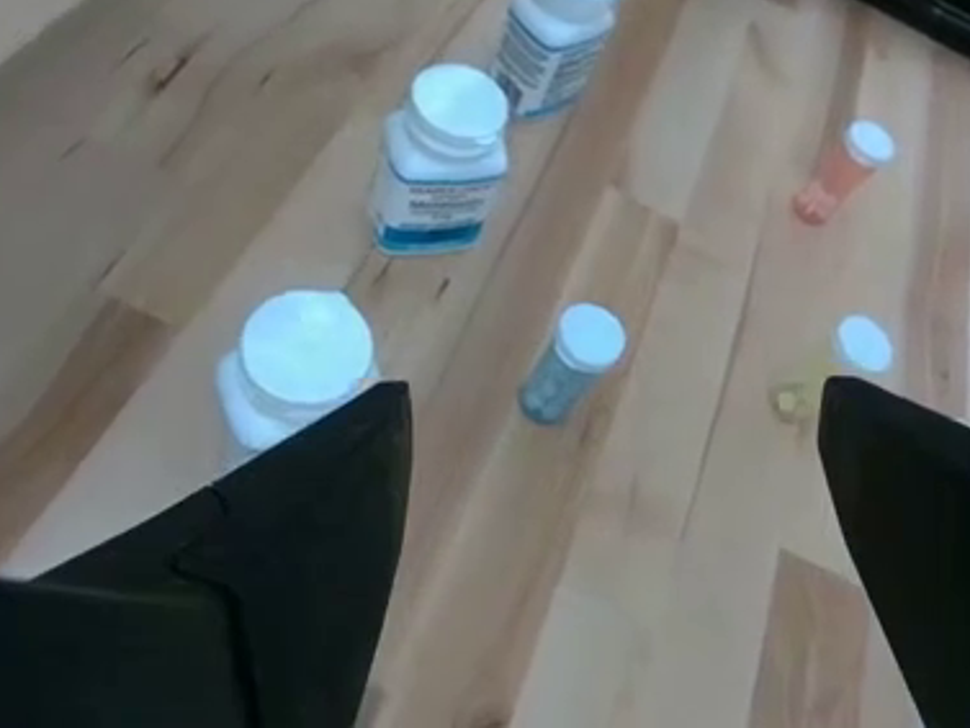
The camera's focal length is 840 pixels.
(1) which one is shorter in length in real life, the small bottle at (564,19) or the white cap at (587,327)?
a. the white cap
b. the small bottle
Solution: a.
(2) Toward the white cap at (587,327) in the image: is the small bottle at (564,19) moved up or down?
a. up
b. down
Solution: b.
